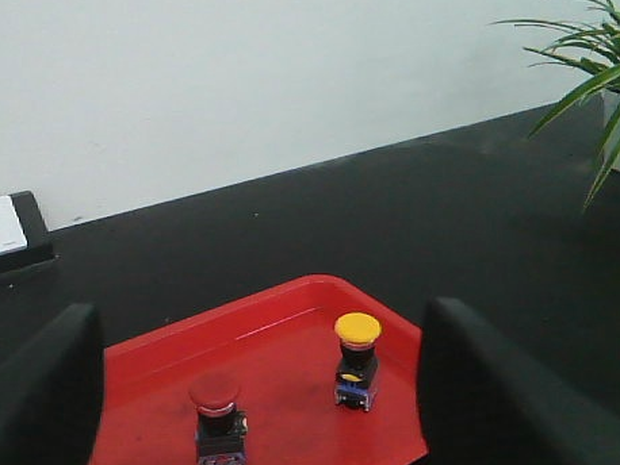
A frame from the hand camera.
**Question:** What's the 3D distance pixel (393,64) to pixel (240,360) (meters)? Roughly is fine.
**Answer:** In the real scene, pixel (393,64) and pixel (240,360) are separated by 0.71 meters, point to point.

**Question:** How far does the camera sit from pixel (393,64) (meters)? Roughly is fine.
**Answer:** Pixel (393,64) sits 1.19 meters from the camera.

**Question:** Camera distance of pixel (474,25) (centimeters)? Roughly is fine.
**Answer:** Along the camera's viewing axis, pixel (474,25) is 127 centimeters out.

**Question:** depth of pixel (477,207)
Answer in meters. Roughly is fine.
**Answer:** The estimated depth of pixel (477,207) from the camera is 1.00 meters.

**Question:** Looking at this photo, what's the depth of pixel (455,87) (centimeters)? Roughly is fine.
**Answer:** Pixel (455,87) lies at roughly 131 centimeters from the camera.

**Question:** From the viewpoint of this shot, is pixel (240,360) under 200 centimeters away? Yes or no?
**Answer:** yes

